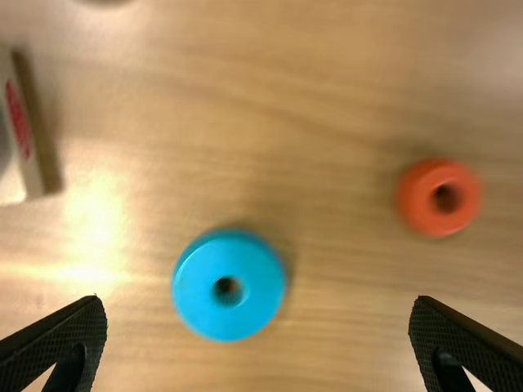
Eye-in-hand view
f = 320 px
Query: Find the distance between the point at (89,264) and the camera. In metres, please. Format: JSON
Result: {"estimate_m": 0.185}
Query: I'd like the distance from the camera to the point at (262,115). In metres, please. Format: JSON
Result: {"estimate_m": 0.178}
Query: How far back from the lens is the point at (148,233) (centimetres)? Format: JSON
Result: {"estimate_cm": 18.4}
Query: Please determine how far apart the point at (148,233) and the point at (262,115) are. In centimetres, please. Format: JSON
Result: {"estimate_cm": 9.4}
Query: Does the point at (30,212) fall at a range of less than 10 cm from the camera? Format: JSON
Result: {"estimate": false}
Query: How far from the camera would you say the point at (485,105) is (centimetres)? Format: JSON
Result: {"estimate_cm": 18.2}
